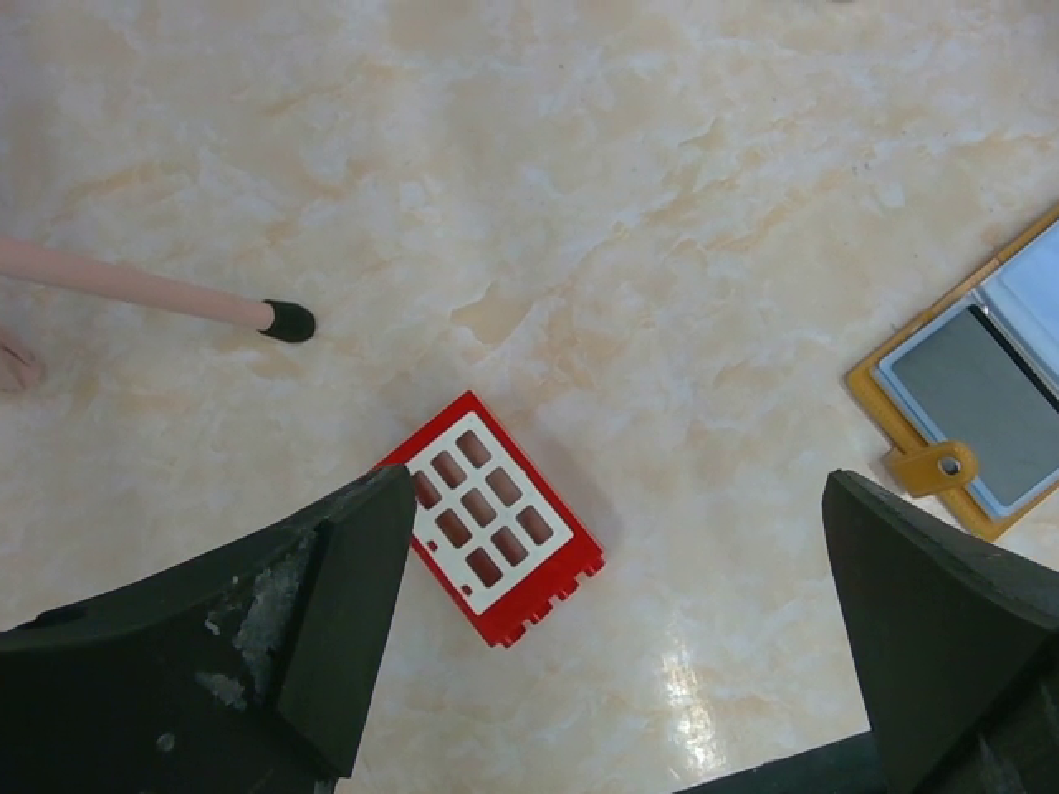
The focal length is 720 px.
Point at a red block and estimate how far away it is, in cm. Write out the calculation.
Location: (505, 546)
Edges: (412, 435), (552, 605)
Size in pixels = sqrt((552 - 412)**2 + (605 - 435)**2) = 220 px
True size ~ 9.8 cm
Distance from the camera = focal length * true size / size in pixels = 720 * 9.8 / 220 = 32.1 cm
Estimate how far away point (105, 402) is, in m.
0.361
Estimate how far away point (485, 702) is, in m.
0.333
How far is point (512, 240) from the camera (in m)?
0.371
